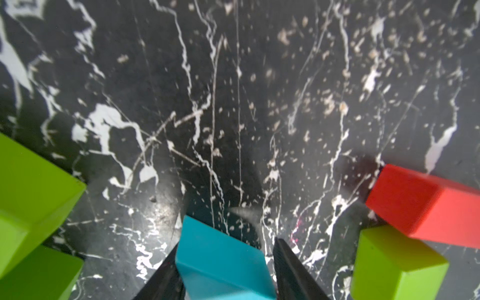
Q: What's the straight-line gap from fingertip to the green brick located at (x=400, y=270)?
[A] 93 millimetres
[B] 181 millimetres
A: A
